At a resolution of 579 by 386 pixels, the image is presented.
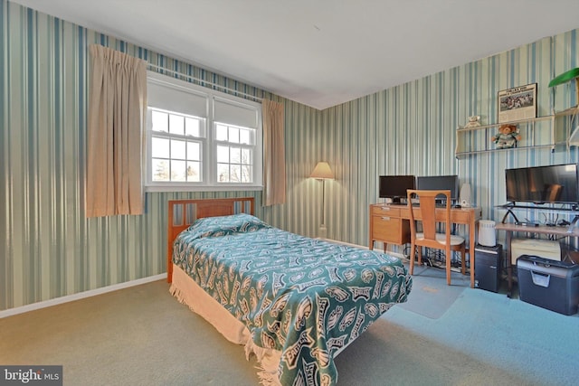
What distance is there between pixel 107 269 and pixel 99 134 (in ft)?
4.55

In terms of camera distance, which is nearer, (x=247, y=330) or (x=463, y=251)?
(x=247, y=330)

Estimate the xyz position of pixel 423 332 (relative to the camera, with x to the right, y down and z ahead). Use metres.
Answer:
(1.03, 1.06, 1.83)

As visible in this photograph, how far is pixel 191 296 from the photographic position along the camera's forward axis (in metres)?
2.20

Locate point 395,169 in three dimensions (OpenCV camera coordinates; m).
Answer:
(1.67, -0.37, 3.76)

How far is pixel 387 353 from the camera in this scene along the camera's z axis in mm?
1598

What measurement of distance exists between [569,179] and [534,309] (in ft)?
4.17

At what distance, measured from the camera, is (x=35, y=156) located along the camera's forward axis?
6.97 ft

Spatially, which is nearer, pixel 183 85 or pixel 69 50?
pixel 69 50

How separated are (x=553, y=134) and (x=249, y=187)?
11.7ft

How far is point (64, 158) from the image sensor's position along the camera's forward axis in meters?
2.25

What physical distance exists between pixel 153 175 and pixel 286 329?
2.43 meters

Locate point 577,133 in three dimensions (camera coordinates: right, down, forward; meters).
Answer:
(2.70, -0.56, 2.25)

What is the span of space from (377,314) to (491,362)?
0.74 m

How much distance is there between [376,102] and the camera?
13.0 ft

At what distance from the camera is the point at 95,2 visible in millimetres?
2037

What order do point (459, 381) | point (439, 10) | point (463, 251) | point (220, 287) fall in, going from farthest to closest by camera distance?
point (463, 251), point (439, 10), point (220, 287), point (459, 381)

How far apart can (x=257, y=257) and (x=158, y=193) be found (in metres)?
1.67

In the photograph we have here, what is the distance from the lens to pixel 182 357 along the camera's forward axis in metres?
1.55

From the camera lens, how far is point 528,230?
7.41 feet

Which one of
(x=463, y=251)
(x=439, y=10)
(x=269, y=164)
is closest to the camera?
(x=439, y=10)

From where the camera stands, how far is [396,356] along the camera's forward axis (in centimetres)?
156

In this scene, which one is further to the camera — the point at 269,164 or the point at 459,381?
the point at 269,164
